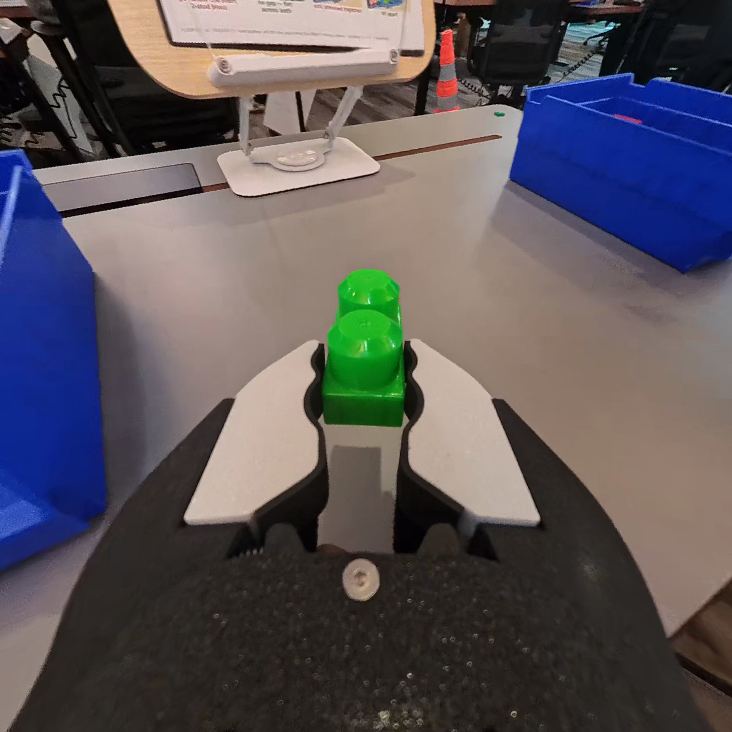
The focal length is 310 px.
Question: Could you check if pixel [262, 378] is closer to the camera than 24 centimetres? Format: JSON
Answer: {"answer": true}

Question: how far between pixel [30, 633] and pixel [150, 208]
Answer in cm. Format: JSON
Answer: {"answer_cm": 43.1}

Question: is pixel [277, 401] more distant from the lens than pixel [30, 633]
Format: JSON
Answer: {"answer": false}

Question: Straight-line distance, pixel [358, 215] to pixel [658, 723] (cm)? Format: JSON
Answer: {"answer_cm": 43.1}

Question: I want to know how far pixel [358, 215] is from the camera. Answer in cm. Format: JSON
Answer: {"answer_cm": 39.4}

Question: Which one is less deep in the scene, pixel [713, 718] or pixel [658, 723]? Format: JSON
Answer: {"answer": "pixel [658, 723]"}

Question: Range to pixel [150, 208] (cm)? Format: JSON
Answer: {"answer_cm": 39.7}

